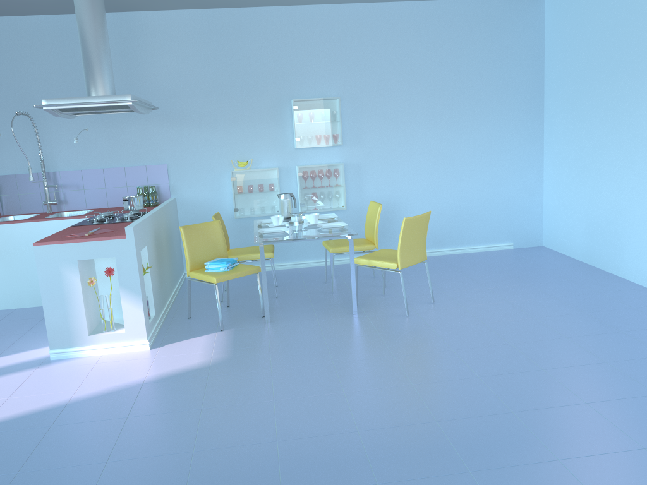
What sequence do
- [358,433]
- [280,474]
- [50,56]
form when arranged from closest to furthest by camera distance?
1. [280,474]
2. [358,433]
3. [50,56]

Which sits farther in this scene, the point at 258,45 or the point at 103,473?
the point at 258,45

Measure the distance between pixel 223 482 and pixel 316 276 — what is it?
318 cm

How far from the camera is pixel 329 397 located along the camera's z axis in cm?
277

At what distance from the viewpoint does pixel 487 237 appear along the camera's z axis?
585 cm

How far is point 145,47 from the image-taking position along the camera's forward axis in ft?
16.8

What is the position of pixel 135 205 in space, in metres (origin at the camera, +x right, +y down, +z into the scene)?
(-1.50, -0.29, 4.47)

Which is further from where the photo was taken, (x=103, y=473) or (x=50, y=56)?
(x=50, y=56)

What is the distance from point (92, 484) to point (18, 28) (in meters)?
4.38

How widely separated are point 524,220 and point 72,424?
186 inches

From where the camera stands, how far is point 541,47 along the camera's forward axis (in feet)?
18.3

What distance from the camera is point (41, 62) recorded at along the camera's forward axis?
504 cm

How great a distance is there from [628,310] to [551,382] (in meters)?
1.36

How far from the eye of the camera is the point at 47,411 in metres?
2.82

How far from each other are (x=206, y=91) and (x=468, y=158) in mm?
2665

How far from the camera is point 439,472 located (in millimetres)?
2108

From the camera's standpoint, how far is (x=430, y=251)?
5.79 metres

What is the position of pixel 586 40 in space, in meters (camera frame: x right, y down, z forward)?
(2.26, -1.74, 4.82)

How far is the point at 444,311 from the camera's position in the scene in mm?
4000

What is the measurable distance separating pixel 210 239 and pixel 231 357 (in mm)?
1160

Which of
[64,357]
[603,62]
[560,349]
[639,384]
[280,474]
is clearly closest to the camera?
[280,474]

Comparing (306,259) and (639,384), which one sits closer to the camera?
(639,384)

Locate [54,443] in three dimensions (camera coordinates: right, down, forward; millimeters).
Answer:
(-1205, 897, 2506)
